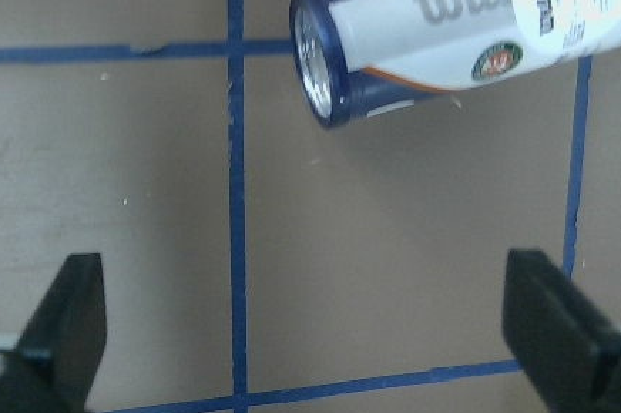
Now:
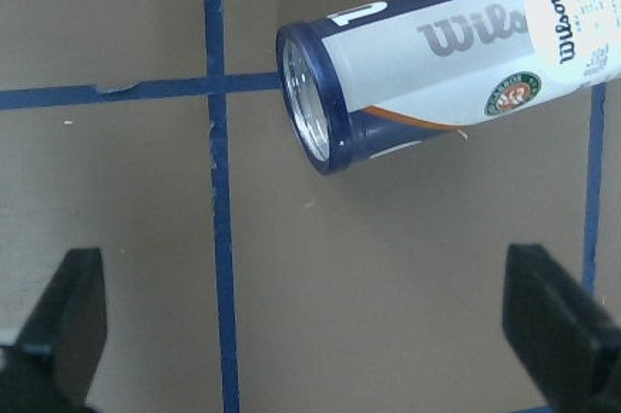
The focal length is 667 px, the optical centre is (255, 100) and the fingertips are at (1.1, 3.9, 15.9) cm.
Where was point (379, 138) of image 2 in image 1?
[375, 97]
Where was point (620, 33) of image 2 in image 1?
[596, 9]
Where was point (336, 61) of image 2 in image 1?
[340, 26]
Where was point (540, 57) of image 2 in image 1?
[522, 29]
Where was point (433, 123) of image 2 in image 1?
[424, 85]
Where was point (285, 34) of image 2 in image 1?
[297, 3]
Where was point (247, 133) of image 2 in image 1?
[261, 92]
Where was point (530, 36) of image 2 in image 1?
[513, 9]
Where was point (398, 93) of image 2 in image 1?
[393, 55]
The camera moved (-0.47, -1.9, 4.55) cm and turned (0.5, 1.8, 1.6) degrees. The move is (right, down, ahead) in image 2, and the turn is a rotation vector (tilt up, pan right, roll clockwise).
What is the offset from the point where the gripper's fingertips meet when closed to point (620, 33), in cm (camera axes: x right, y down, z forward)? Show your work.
Match in image 1: (596, 9)
Lens distortion: small
Without the rotation = (596, 9) rotated by (-0.5, -1.8, -1.6) degrees = (567, 7)
Shift in x = 567 - 620 = -53 px
Pixels from centre = 567 - 255 = 312 px
Depth = (focal length · move right - pixels from centre · move ahead) / shift = (667 · (-0.47) - 312 · 4.55) / (-53) = (-313.49 - 1419.6) / (-53) = -1733.09 / (-53) = 32.7 cm
Right of the camera = (x - centre x) · depth / focal length = (620 - 255) · 32.7 / 667 = 17.9 cm
Down from the camera = (y - centre y) · depth / focal length = (33 - 100) · 32.7 / 667 = -3.3 cm
From the fingertips = (right, down, depth) - fingertips = (17.9, -3.3, 32.7) - (1.1, 3.9, 15.9) = (16.8, -7.2, 16.8) cm
Between the fingers? no
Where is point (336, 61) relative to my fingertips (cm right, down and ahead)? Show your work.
Match in image 1: (340, 26)
Lens distortion: small
Without the rotation = (340, 26) rotated by (-0.5, -1.8, -1.6) degrees = (317, 30)
Shift in y = 30 - 61 = -31 px
Pixels from centre = 30 - 100 = -70 px
Depth = (focal length · move down - pixels from centre · move ahead) / shift = (667 · (-1.9) - (-70) · 4.55) / (-31) = (-1267.3 - (-318.5)) / (-31) = -948.8 / (-31) = 30.6 cm
Right of the camera = (x - centre x) · depth / focal length = (336 - 255) · 30.6 / 667 = 3.7 cm
Down from the camera = (y - centre y) · depth / focal length = (61 - 100) · 30.6 / 667 = -1.8 cm
From the fingertips = (right, down, depth) - fingertips = (3.7, -1.8, 30.6) - (1.1, 3.9, 15.9) = (2.6, -5.7, 14.7) cm
Between the fingers? no
